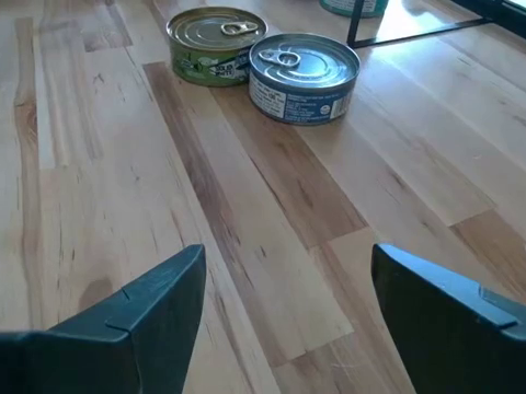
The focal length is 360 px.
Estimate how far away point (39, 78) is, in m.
0.299
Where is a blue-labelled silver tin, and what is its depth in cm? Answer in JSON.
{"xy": [305, 74], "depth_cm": 26.5}
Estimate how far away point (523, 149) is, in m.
0.267
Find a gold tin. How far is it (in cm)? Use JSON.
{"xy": [217, 45], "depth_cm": 28.6}
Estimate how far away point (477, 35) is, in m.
0.398
